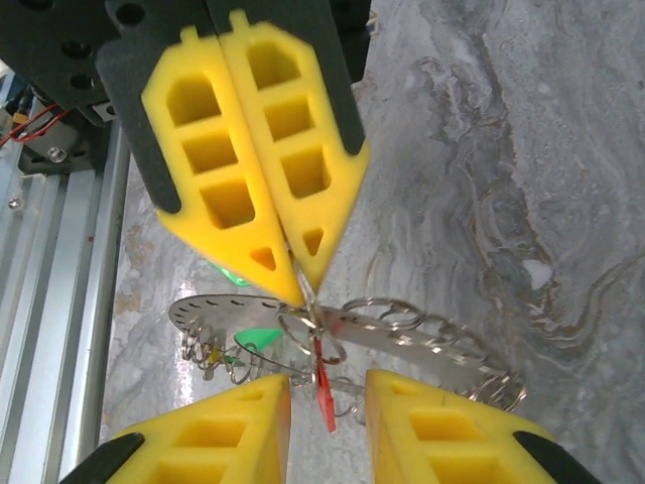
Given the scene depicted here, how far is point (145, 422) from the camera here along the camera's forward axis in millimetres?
69

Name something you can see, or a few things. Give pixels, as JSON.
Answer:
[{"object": "red key", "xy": [324, 398]}, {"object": "green key", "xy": [259, 339]}, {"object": "keyring", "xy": [403, 341]}]

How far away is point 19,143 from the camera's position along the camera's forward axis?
346mm

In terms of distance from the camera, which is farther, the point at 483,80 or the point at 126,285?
the point at 483,80

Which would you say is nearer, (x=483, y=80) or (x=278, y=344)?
(x=278, y=344)

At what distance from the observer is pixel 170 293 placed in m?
0.274

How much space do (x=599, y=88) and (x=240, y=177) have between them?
0.379 m

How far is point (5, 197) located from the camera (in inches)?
12.70

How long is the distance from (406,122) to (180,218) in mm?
284

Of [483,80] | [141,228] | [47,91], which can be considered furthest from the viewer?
[483,80]

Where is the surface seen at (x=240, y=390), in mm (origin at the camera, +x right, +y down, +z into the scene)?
(-17, 31, 81)

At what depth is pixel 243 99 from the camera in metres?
0.085

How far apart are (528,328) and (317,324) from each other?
7.76 inches

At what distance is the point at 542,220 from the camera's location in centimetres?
28.3

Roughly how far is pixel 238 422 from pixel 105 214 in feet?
0.958

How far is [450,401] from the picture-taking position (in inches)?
2.90

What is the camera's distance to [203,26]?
8.6 centimetres

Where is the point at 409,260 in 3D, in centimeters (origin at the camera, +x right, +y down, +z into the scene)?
(6.0, 1.3, 27.5)
